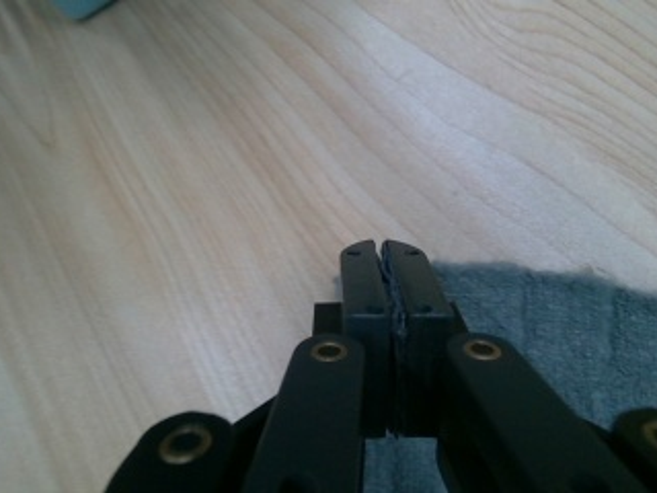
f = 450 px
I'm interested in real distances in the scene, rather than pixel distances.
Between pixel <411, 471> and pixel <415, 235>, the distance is 6.1 centimetres.
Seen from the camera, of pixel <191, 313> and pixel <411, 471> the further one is pixel <191, 313>.
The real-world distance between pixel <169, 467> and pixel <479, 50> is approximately 14.1 centimetres.
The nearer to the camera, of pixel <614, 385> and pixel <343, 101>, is pixel <614, 385>.
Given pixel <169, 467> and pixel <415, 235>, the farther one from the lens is pixel <415, 235>.
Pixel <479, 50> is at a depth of 14.0 centimetres.
